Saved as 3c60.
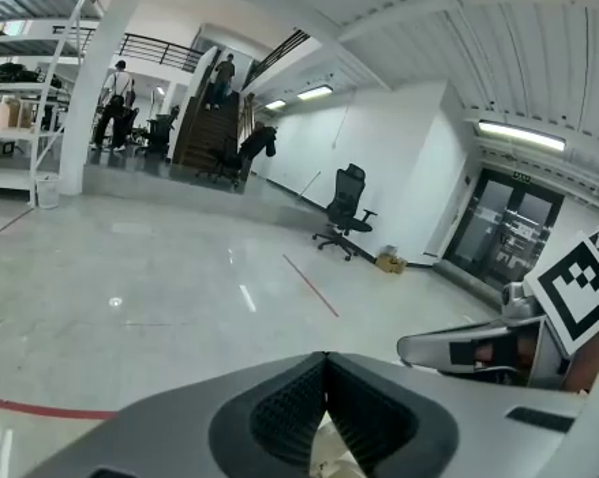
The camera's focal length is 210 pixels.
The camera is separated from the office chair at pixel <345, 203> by 266 cm.
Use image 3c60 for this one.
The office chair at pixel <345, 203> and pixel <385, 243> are 78 cm apart.
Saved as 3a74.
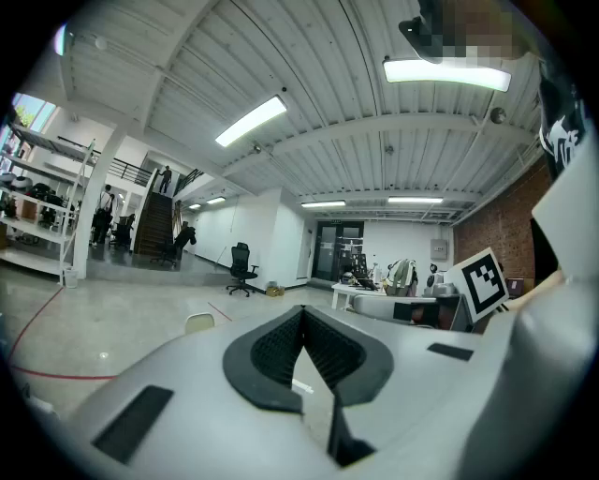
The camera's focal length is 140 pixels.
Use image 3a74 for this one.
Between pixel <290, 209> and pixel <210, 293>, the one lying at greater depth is pixel <290, 209>.
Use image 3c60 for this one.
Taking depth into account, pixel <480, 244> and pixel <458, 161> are 196 cm apart.
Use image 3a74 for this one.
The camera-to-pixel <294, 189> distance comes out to 379 cm.
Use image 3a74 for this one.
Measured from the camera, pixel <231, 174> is 320 cm away.
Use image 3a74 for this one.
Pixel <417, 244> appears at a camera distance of 383 cm.
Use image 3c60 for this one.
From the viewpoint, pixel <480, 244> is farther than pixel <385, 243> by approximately 72 cm.
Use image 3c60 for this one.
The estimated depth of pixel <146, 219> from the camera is 170 cm.
